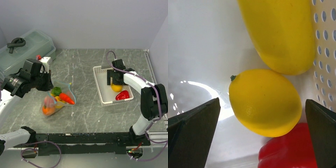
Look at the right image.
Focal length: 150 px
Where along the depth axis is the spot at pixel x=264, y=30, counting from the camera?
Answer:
about 5.0 in
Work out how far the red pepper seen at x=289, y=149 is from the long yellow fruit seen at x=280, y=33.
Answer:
about 5.0 in
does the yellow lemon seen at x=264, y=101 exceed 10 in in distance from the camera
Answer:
no
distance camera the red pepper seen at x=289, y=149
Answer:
about 6.7 in
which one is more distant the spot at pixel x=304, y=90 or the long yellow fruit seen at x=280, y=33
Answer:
the spot at pixel x=304, y=90
